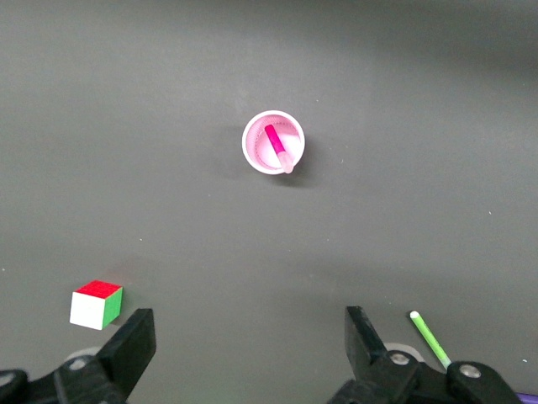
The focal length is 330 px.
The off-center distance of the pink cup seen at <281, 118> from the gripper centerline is 0.9 in right.
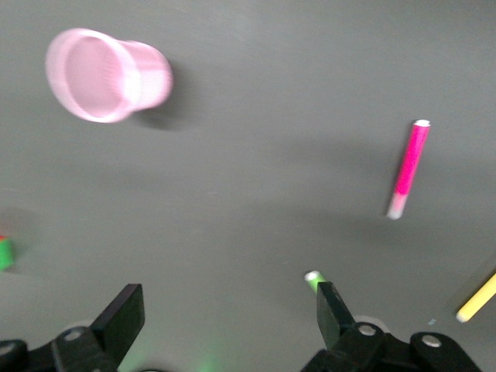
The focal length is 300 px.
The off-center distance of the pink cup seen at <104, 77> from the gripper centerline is 7.0 in left.
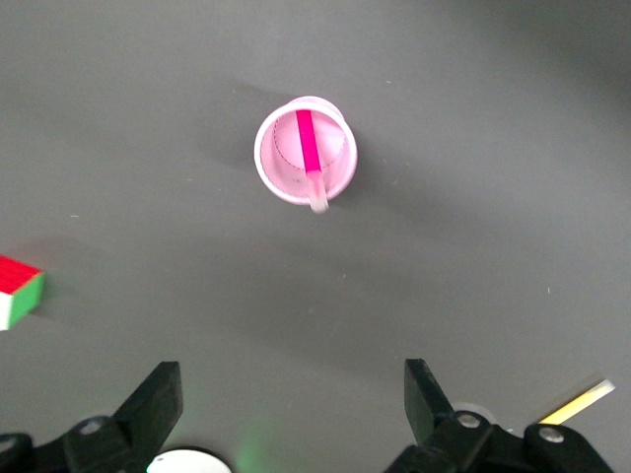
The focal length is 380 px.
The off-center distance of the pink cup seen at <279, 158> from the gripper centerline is 1.2 in left.
